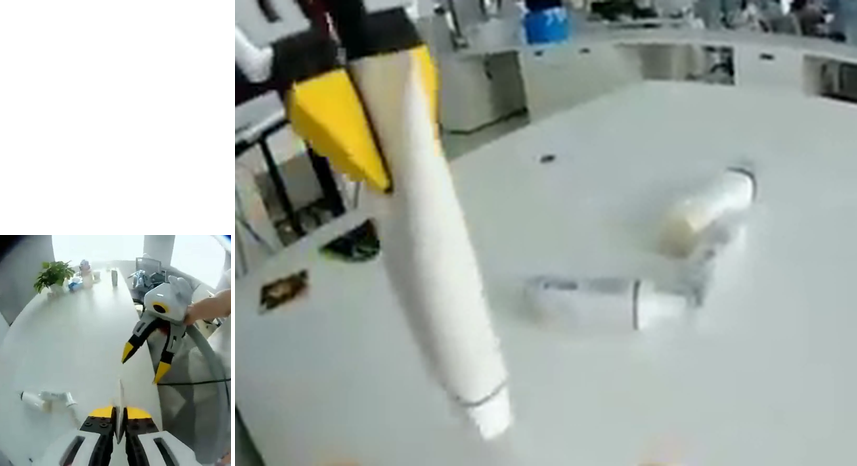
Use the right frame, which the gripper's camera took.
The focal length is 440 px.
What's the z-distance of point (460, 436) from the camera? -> ~23.5 centimeters.
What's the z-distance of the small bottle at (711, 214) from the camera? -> ~36.9 centimeters.
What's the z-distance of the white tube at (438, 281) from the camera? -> ~16.0 centimeters.
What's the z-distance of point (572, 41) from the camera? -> ~301.6 centimeters.
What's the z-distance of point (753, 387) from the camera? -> ~23.6 centimeters.
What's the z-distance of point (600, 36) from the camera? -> ~302.1 centimeters.
